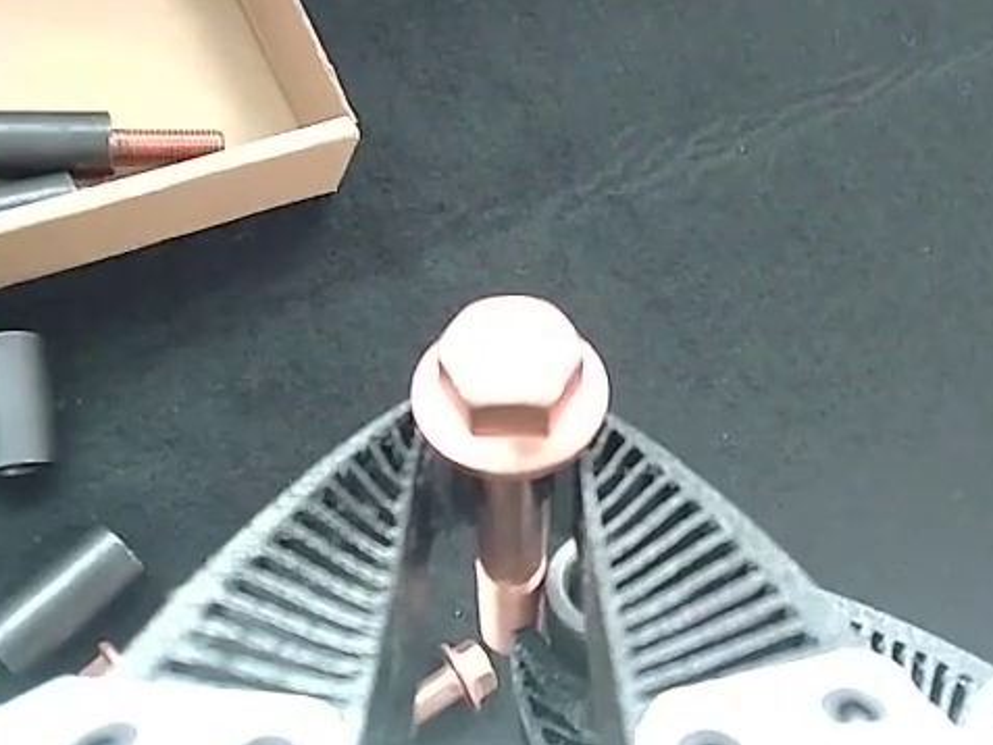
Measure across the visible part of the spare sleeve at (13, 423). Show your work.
Actual span ~ 3.6 cm
Endpoints: (5, 331), (18, 474)
Span in the image = sqrt((18 - 5)**2 + (474 - 331)**2) = 144 px
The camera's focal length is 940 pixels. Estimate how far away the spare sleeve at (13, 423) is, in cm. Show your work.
Distance from the camera = focal length * actual span / span in the image = 940 * 3.6 / 144 = 23.5 cm
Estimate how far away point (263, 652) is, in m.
0.085
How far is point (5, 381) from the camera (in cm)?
23.3
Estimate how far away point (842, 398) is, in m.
0.376
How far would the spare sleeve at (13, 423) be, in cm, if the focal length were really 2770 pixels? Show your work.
Distance from the camera = focal length * actual span / span in the image = 2770 * 3.6 / 144 = 69.2 cm
